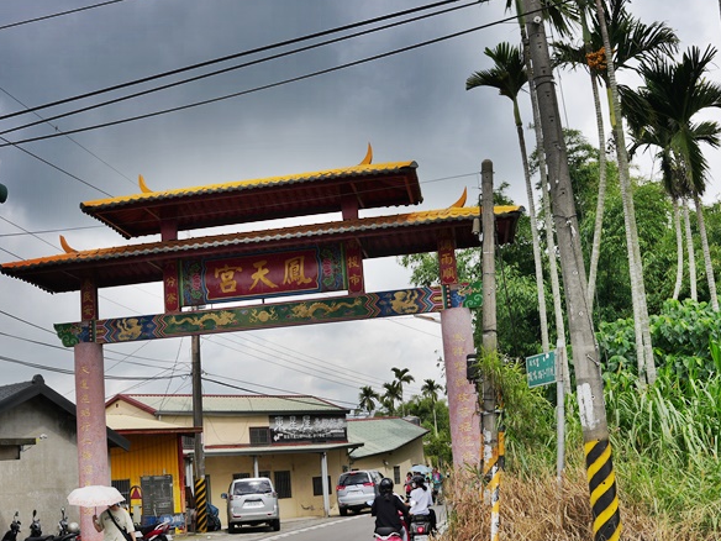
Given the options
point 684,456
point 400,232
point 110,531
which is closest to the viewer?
point 684,456

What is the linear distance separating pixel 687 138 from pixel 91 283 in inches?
588

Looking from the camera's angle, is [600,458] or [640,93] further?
[640,93]

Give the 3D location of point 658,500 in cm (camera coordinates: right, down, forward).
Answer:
(340, 265, 1109)

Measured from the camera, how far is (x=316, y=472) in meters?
53.2

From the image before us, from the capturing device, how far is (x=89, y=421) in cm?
1944

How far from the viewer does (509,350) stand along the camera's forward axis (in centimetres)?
3827

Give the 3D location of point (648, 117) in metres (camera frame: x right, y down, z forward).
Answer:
(7.24, -3.83, 24.83)

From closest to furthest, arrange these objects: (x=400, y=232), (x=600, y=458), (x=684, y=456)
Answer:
(x=600, y=458)
(x=684, y=456)
(x=400, y=232)

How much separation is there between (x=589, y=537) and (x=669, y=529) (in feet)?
3.13

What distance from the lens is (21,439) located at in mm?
22009

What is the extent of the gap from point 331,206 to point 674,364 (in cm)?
839

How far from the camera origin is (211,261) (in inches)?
770

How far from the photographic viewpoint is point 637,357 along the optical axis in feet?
71.7

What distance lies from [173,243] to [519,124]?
12502mm

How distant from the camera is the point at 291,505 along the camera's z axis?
51.7 metres

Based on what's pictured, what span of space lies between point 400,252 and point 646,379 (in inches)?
228

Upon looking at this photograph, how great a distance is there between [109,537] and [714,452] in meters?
10.0

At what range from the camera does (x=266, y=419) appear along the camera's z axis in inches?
1948

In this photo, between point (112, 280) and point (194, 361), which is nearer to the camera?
point (112, 280)

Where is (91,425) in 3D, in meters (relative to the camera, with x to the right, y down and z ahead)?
(-5.66, 3.27, 19.42)

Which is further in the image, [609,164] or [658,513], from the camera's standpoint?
[609,164]

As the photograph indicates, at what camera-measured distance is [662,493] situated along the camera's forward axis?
445 inches
